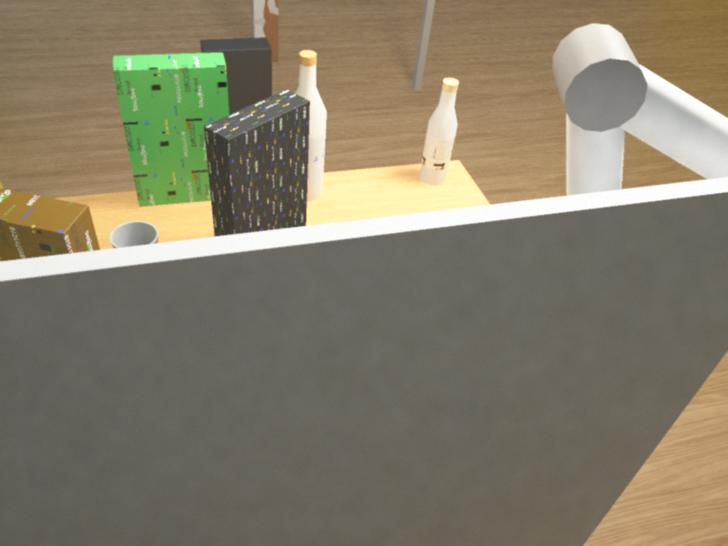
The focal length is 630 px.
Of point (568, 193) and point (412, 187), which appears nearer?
point (568, 193)

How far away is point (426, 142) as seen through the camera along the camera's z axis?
4.415 feet

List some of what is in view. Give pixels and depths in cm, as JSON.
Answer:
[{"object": "box", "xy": [259, 166], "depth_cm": 98.4}, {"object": "bottle", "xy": [439, 136], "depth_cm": 131.2}]

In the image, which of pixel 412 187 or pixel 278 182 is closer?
pixel 278 182

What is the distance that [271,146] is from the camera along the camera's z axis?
983mm

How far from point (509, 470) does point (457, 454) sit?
124mm

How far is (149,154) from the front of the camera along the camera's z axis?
1178mm

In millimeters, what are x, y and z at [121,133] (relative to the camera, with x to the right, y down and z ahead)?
(-980, -565, 2551)

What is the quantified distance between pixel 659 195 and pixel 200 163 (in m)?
0.88

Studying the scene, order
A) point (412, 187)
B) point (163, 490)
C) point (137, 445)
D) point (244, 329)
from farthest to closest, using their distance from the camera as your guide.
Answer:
point (412, 187) → point (163, 490) → point (137, 445) → point (244, 329)

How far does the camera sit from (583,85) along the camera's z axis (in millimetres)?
655

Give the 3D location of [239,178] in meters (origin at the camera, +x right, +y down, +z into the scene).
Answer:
(-0.189, -0.143, 0.961)

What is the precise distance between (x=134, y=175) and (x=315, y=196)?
355mm

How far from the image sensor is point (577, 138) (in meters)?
0.72

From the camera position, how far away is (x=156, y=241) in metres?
1.06

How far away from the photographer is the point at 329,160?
8.325ft

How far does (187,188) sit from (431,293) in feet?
2.69

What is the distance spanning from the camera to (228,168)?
0.93m
